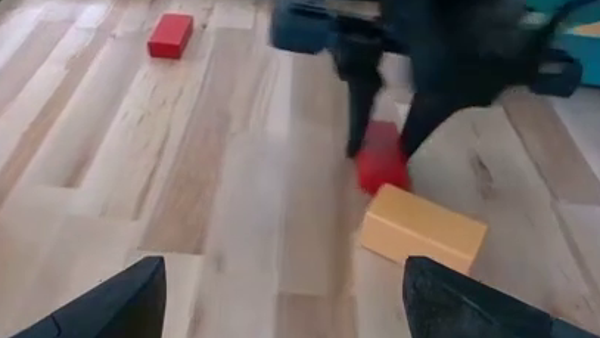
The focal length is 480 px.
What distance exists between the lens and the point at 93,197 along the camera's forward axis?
29.6 centimetres

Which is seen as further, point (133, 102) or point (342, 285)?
point (133, 102)

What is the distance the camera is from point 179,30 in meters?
0.441

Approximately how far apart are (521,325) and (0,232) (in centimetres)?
28.7

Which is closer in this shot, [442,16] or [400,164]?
[442,16]

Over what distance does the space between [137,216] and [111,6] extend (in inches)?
12.09

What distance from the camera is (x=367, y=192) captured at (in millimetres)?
324

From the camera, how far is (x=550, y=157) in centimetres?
37.1

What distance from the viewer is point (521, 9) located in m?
0.260

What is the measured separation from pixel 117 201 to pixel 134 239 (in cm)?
3.5

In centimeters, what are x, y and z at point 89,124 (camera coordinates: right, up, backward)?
(-16.0, 3.4, -35.0)

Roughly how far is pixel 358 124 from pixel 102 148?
0.180m

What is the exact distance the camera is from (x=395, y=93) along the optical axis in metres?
0.419

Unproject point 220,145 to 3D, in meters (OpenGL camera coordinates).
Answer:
(-0.059, 0.017, -0.347)

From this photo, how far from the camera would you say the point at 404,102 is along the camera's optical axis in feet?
1.346

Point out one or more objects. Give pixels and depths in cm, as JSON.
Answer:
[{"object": "orange block", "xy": [423, 230], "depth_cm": 26.4}]

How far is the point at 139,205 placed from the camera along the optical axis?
0.968 ft

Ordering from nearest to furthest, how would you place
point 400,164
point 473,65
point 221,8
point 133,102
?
point 473,65
point 400,164
point 133,102
point 221,8
